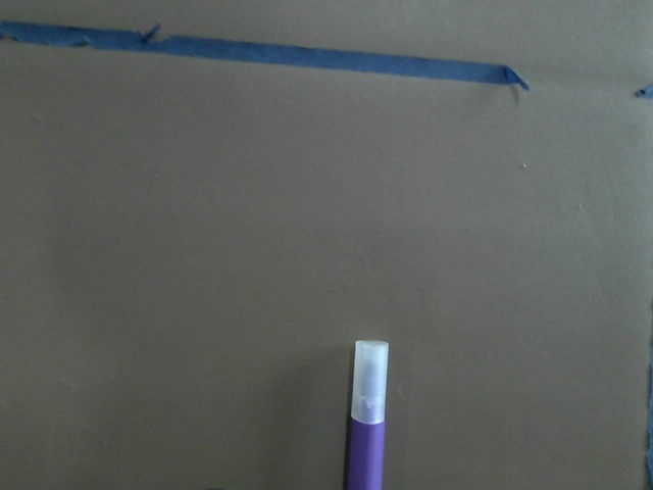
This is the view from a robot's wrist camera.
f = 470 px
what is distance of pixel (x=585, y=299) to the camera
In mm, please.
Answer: 238 millimetres.
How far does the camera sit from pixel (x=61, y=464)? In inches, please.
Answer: 8.6 inches.
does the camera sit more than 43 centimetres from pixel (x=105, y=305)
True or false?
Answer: False.
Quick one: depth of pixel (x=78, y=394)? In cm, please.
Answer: 22.1 centimetres.
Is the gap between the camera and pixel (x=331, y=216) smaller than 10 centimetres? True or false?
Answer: False.
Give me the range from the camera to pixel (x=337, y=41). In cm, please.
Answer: 23.6 centimetres.
